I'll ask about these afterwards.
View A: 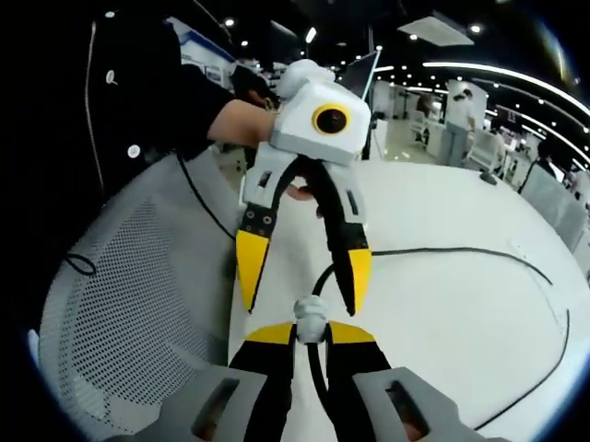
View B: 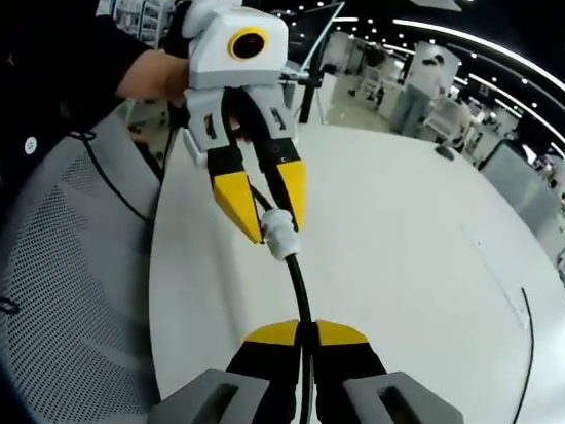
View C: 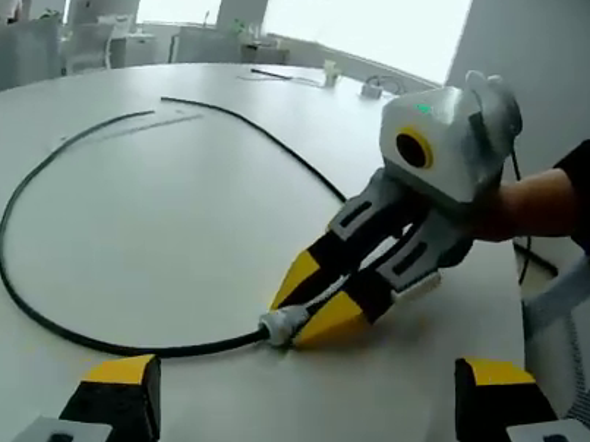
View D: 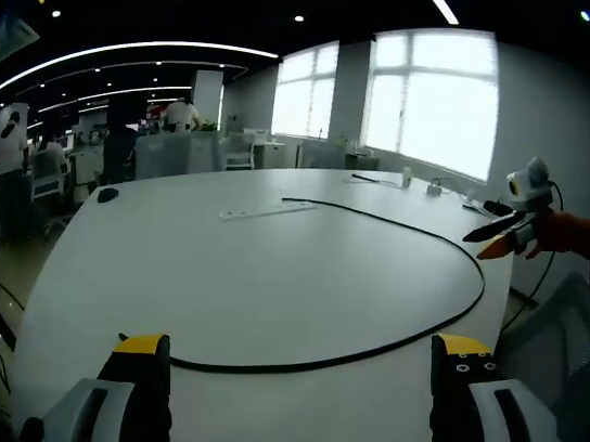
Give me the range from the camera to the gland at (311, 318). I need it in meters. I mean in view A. 0.109 meters.
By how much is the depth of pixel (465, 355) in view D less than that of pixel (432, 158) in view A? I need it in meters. 3.145 meters.
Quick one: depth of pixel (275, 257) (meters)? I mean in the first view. 0.276 meters.
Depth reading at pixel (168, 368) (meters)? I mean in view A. 0.113 meters.
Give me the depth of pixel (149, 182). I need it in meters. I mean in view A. 0.178 meters.
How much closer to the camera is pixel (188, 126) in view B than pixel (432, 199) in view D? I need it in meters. 0.945 meters.
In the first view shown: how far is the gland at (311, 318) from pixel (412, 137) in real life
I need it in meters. 5.203 meters.
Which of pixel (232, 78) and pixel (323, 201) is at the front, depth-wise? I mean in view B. Pixel (232, 78).
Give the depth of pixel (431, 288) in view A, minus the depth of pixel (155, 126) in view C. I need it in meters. -0.236 meters.
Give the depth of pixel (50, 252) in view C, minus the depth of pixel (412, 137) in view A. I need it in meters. -3.710 meters.
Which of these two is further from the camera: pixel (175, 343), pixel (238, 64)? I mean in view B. Pixel (175, 343).
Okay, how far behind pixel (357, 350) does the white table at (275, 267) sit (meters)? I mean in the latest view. 0.150 meters.
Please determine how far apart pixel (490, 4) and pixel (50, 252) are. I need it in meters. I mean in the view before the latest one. 2.655 meters.
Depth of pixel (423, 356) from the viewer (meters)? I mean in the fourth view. 0.209 meters.
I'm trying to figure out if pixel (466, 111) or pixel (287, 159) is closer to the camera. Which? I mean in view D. Pixel (466, 111).
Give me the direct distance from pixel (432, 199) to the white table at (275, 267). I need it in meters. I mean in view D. 1.071 meters.
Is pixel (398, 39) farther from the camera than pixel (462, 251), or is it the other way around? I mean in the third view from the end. Pixel (398, 39).
